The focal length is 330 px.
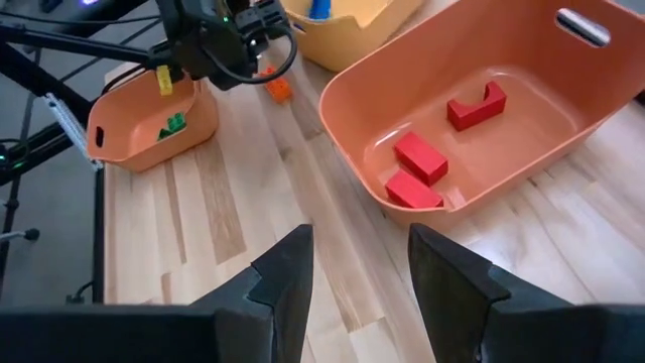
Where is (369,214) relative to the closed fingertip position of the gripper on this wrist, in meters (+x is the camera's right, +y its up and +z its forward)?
(0.043, -0.018, 0.291)

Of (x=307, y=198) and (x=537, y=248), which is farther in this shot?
(x=307, y=198)

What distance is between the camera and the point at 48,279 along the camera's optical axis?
5.514ft

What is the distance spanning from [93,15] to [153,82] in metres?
0.442

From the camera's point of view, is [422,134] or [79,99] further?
[79,99]

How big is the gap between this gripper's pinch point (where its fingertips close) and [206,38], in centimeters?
27.0

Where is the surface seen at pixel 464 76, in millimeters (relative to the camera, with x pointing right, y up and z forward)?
(183, 143, 427)

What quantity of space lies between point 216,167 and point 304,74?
21.3 cm

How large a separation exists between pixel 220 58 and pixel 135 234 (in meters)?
0.335

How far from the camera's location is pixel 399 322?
33.7 cm

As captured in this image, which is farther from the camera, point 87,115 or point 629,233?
point 87,115

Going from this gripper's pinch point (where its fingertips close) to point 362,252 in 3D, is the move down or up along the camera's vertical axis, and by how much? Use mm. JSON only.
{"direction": "down", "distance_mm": 61}

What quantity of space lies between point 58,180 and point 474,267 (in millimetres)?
2635

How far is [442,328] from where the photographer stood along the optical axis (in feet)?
0.269

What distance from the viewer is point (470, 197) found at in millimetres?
367

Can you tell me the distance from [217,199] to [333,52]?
10.77 inches

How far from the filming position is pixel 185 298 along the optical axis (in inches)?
16.80

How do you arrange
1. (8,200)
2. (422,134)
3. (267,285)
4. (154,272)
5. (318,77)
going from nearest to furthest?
(267,285) → (422,134) → (154,272) → (318,77) → (8,200)

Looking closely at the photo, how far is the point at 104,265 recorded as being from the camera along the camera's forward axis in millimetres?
497

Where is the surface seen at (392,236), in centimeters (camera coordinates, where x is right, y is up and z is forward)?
(7.8, -6.0, 38.0)

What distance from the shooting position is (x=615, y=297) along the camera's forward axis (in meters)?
0.291

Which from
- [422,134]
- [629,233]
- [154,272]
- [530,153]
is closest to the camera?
[629,233]

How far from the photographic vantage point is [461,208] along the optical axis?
293mm

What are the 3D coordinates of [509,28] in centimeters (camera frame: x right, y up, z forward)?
(21.8, 18.5, 38.2)

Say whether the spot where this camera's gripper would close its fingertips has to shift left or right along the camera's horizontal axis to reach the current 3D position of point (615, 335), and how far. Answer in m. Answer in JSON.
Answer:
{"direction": "right", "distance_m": 0.023}

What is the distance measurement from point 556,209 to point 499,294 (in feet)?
1.139

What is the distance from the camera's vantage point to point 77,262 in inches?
65.94
